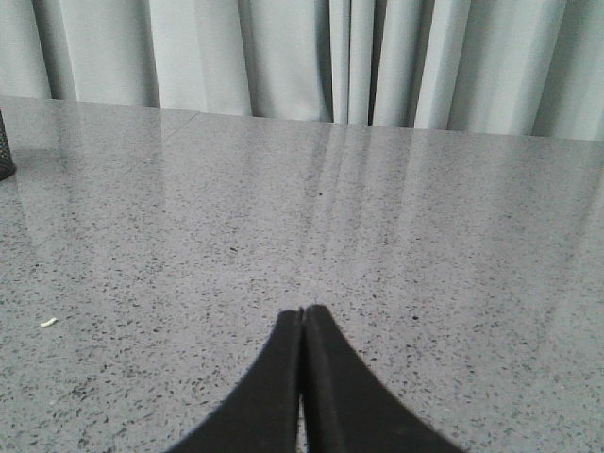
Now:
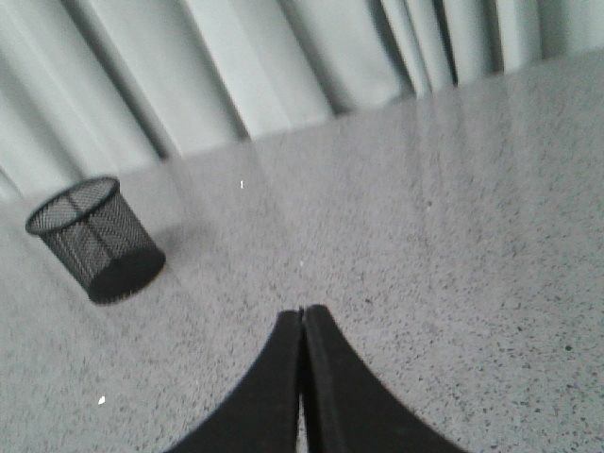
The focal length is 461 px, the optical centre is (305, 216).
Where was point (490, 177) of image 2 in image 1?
[380, 189]
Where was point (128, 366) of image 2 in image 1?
out of view
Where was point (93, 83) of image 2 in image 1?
out of view
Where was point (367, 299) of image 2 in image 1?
[232, 248]
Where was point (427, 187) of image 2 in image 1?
[321, 182]
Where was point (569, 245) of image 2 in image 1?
[434, 249]
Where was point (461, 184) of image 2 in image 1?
[353, 188]
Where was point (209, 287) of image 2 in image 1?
[57, 204]
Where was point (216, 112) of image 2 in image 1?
[133, 69]
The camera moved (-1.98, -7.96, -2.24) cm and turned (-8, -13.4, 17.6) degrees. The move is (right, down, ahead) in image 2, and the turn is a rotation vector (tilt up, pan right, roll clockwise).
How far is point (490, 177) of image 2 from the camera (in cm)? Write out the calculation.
Match in image 1: (380, 189)
Lens distortion: small
With the camera's turn undone = (380, 189) rotated by (8, 13.4, -17.6) degrees = (475, 79)
Shift in y = 79 - 177 = -98 px
Pixels from centre = 79 - 216 = -137 px
Depth = (focal length * move down - pixels from centre * move ahead) / shift = (461 * (-7.96) - (-137) * (-2.24)) / (-98) = (-3669.56 - 306.88) / (-98) = -3976.44 / (-98) = 40.6 cm
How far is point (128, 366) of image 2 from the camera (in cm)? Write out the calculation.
Match in image 1: out of view, so can't triangulate
Estimated depth: about 36.7 cm
